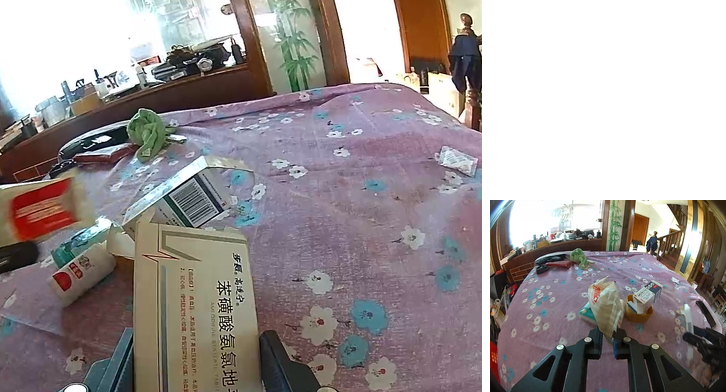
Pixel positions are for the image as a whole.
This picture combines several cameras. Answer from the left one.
### Give me the range from the camera to the white medicine box at (196, 360). In meters, please. Number only.
0.091

### Give me the range from the camera to pixel (139, 138). In meters, please. Number only.
0.552

### Give me the range from the camera to pixel (268, 255). In meters, please. Number only.
0.226

### Give me the range from the camera to pixel (285, 71). In meters, please. Number only.
0.976

### Give me the range from the camera to the small white bottle at (80, 276). In meters, please. Number only.
0.213

### Give me the range from the camera to pixel (395, 43). In meters, please. Number only.
3.410

